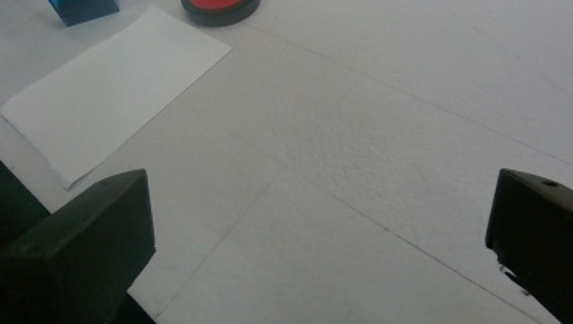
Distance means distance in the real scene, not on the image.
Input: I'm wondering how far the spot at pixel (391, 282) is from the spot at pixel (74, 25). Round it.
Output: Approximately 13 in
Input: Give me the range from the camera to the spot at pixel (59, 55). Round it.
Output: Approximately 11 in
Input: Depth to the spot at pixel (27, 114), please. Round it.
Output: Approximately 10 in
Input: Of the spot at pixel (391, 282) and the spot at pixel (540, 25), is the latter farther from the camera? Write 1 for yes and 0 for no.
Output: 1
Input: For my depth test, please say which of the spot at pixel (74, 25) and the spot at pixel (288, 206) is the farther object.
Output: The spot at pixel (74, 25)
